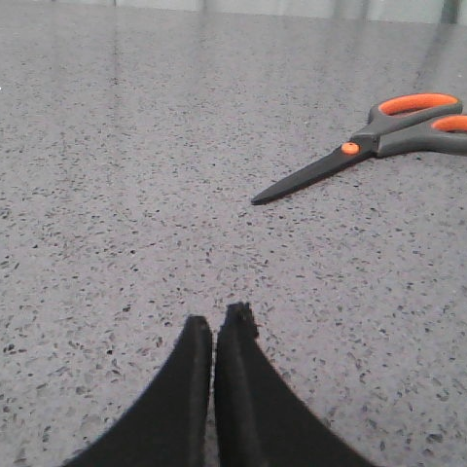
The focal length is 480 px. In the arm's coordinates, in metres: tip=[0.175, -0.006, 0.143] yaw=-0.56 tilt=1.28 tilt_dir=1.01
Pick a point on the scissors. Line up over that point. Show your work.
Scissors: pixel (390, 136)
Going straight down, the gripper lands at: (205, 436)
Offset right in the picture ≈ 0.111 m
Offset up in the picture ≈ 0.194 m
Picture right, in the arm's axes = (cos(yaw), sin(yaw)) = (cos(-0.56), sin(-0.56)) = (0.847, -0.531)
Picture up, in the arm's axes = (-sin(yaw), cos(yaw)) = (0.531, 0.847)
Move = offset right · picture right + offset up · picture up = 0.111 · (0.847, -0.531) + 0.194 · (0.531, 0.847) = (0.197, 0.105) m
Goal = tip + move = (0.175, -0.006) + (0.197, 0.105) = (0.372, 0.099) m
Length of the move = √(0.197² + 0.105²) = 0.223 m
Already lined up (within 0.02 m)? 0.223 ≥ 0.02, so no
